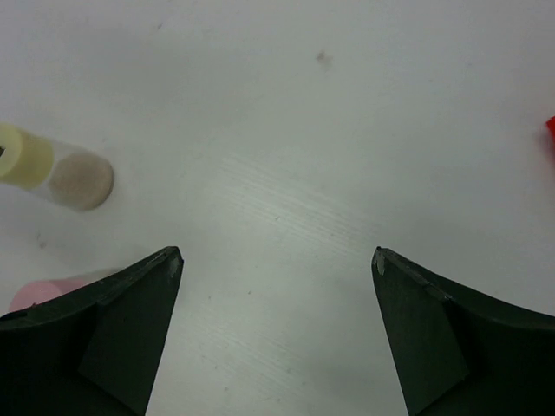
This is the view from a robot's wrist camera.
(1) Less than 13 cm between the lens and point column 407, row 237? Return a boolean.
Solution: false
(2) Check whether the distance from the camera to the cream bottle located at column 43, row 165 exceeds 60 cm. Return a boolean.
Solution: false
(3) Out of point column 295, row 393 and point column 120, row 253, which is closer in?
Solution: point column 295, row 393
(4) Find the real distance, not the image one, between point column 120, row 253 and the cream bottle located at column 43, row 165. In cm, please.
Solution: ~11.1 cm
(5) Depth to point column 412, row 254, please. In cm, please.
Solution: ~30.1 cm
